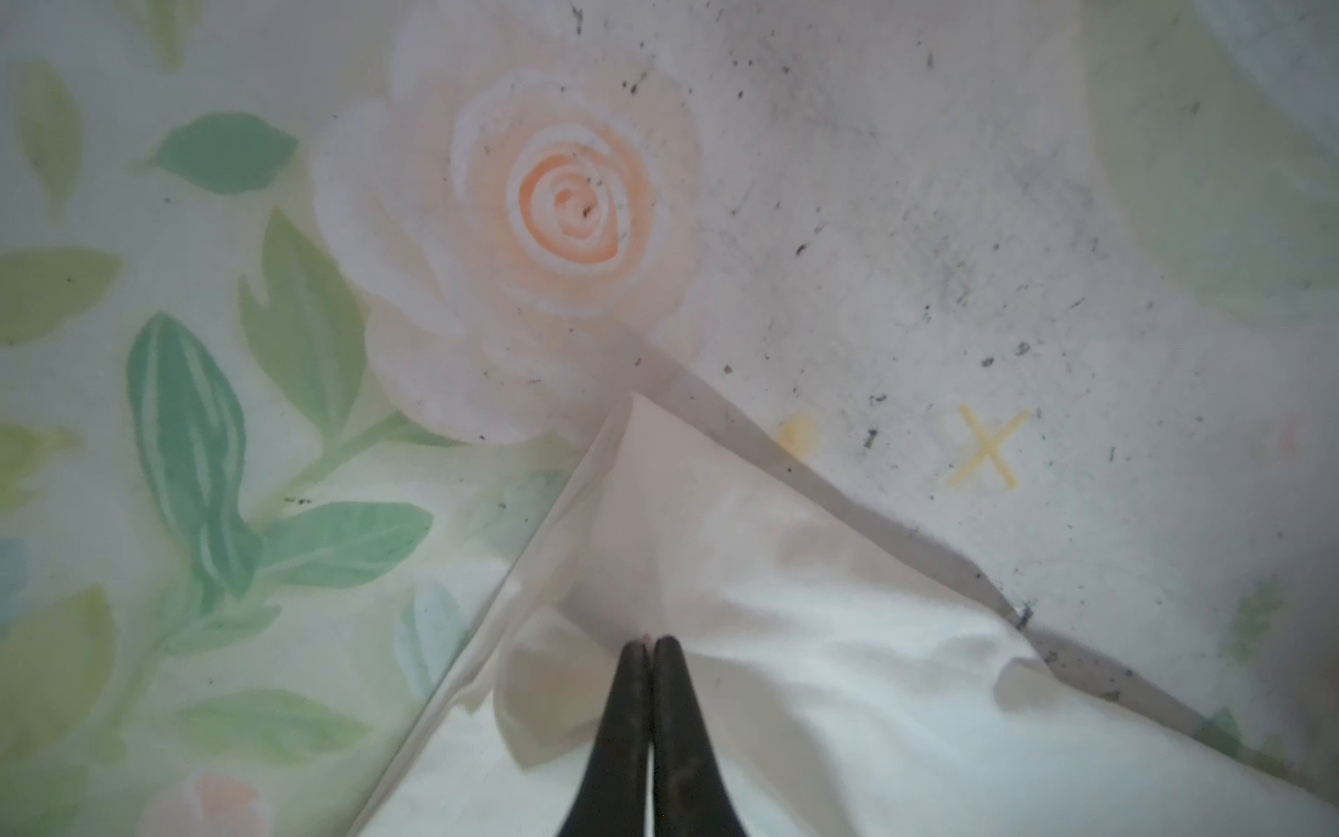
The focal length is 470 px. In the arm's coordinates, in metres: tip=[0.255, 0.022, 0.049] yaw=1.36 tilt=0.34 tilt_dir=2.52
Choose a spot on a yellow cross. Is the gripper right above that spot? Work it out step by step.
Yellow cross: at (969, 416)
Where the gripper would land: (628, 571)
Gap right in the picture ≈ 0.103 m
Gap up in the picture ≈ 0.040 m
Picture right, in the arm's axes = (cos(yaw), sin(yaw)) = (cos(1.36), sin(1.36)) = (0.209, 0.978)
Picture up, in the arm's axes = (-sin(yaw), cos(yaw)) = (-0.978, 0.209)
Move = gap right * picture right + gap up * picture up = 0.103 * (0.209, 0.978) + 0.040 * (-0.978, 0.209) = (-0.018, 0.109) m
Goal = tip + move = (0.255, 0.022) + (-0.018, 0.109) = (0.237, 0.131) m
Length of the move = sqrt((-0.018)^2 + 0.109^2) = 0.110 m
Lined up (within 0.02 m)? 0.110 >= 0.02, so no
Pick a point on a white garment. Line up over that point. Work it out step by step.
White garment: at (895, 719)
Where the gripper would land: (628, 571)
Gap right in the picture ≈ 0.084 m
Gap up in the picture ≈ -0.050 m
Picture right, in the arm's axes = (cos(yaw), sin(yaw)) = (cos(1.36), sin(1.36)) = (0.209, 0.978)
Picture up, in the arm's axes = (-sin(yaw), cos(yaw)) = (-0.978, 0.209)
Move = gap right * picture right + gap up * picture up = 0.084 * (0.209, 0.978) + (-0.050) * (-0.978, 0.209) = (0.066, 0.072) m
Goal = tip + move = (0.255, 0.022) + (0.066, 0.072) = (0.321, 0.094) m
Length of the move = sqrt(0.066^2 + 0.072^2) = 0.098 m
Lined up already (within 0.02 m)? 0.098 >= 0.02, so no
